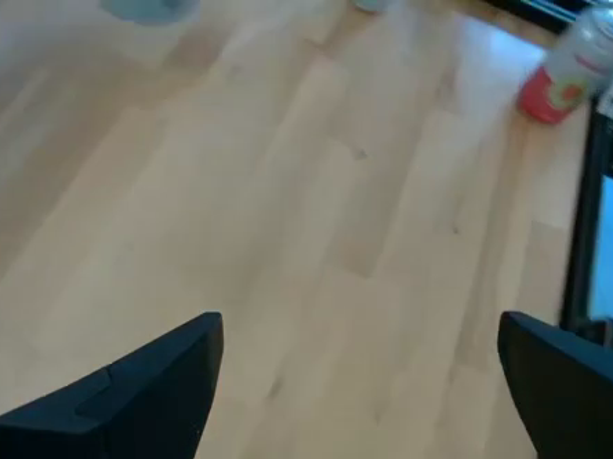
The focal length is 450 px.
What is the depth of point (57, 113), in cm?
42.2
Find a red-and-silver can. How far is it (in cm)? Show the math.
Location: (594, 47)
Edges: (556, 41), (604, 83)
Size in the image = sqrt((604 - 556)^2 + (83 - 41)^2) = 64 px
Physical size: about 6.5 cm
Depth = focal length * physical size / size in the image = 450 * 6.5 / 64 = 45.7 cm
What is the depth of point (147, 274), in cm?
38.3
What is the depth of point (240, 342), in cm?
37.7
